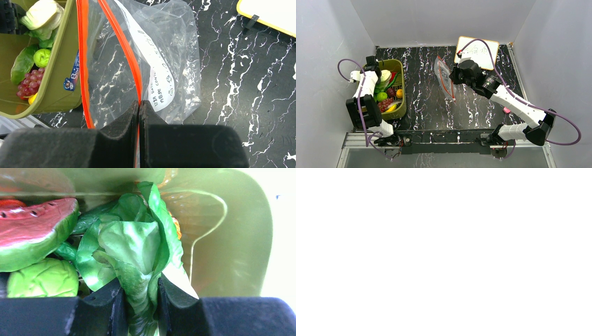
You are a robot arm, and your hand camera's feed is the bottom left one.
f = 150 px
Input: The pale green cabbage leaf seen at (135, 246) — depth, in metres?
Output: 0.100
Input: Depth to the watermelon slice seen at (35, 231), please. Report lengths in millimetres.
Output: 129
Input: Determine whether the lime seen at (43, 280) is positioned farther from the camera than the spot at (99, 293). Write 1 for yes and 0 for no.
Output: 1
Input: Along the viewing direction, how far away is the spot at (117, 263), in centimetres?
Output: 9.7
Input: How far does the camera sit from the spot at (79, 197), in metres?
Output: 0.170
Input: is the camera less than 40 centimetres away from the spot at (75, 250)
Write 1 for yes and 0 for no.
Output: 1
